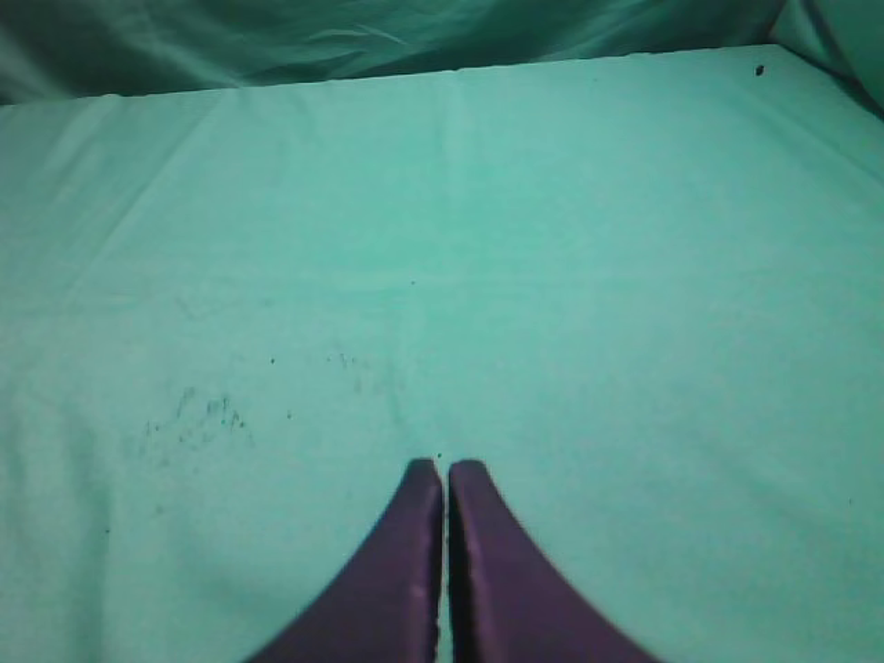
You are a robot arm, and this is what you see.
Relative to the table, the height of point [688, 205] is 0.000 meters.
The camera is 0.237 meters above the table.
